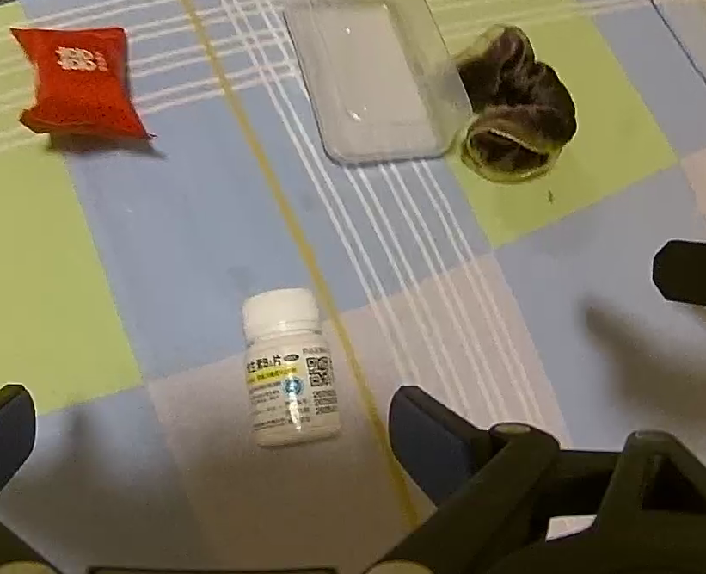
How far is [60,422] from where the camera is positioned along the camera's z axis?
19.3 centimetres

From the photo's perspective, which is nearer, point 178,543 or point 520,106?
point 178,543

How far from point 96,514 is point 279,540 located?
0.203ft

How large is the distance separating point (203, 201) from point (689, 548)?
0.201 m

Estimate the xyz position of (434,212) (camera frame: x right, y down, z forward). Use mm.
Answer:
(34, -30, 264)

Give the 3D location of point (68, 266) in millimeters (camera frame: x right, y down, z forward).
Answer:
(-99, -7, 209)

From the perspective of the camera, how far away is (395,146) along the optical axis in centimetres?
26.3

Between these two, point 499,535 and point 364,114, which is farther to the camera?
point 364,114

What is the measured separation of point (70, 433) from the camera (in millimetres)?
193

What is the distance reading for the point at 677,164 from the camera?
32.6 centimetres

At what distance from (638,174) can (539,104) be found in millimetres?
89

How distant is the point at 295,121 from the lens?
10.10 inches

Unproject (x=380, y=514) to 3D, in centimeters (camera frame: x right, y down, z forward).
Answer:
(1.2, 8.0, 21.9)

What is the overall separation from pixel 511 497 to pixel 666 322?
0.245 m

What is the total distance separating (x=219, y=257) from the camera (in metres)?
0.225

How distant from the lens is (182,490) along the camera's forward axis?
0.200m

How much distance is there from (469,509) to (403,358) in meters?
0.160

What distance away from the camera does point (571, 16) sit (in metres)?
0.336

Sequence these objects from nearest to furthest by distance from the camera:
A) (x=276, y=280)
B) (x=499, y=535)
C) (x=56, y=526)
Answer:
(x=499, y=535) < (x=56, y=526) < (x=276, y=280)

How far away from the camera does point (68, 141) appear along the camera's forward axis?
0.725 feet

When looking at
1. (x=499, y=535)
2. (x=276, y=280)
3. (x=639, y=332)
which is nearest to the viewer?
(x=499, y=535)

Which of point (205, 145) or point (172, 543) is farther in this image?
point (205, 145)
